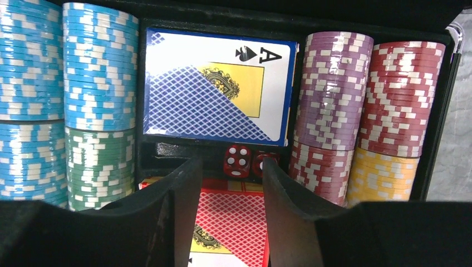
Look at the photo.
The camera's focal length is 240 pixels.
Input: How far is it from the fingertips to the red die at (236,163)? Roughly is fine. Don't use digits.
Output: Thirteen millimetres
